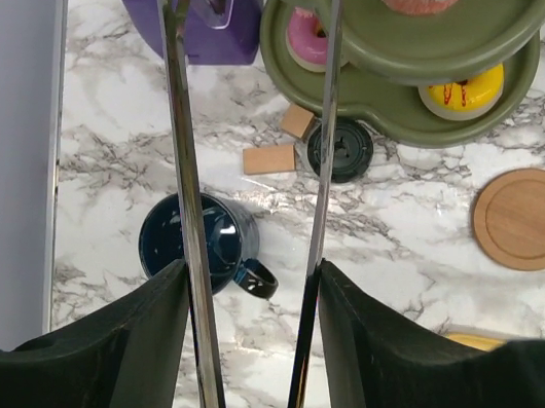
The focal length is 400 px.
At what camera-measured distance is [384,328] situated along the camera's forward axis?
0.084m

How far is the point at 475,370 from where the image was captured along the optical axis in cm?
4.0

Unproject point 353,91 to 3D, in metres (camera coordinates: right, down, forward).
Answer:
(0.076, -0.105, 0.382)

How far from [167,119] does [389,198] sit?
0.791 feet

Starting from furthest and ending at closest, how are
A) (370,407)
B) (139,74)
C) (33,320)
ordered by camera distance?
(33,320)
(139,74)
(370,407)

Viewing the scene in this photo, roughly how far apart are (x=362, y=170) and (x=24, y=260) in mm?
387

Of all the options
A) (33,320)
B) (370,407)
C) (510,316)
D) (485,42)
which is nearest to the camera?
(370,407)

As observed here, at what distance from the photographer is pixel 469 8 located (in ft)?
0.780

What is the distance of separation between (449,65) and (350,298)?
0.183 m

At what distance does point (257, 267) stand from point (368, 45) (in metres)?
0.202

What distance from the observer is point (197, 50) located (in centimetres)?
39.3

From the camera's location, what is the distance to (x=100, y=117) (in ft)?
1.454

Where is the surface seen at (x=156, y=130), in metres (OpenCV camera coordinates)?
(-0.123, -0.078, 0.429)

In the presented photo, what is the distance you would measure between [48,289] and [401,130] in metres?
0.419

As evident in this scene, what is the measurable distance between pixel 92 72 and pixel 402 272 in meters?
0.391

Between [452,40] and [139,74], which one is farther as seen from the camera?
[139,74]

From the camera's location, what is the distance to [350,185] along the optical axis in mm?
387

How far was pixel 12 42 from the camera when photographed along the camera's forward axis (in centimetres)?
43.6

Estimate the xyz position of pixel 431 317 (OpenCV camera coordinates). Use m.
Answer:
(0.147, 0.105, 0.367)

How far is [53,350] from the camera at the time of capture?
69 millimetres

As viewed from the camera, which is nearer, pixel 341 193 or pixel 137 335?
pixel 137 335

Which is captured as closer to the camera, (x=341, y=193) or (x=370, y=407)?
(x=370, y=407)

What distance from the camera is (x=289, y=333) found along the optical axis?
39.2 cm
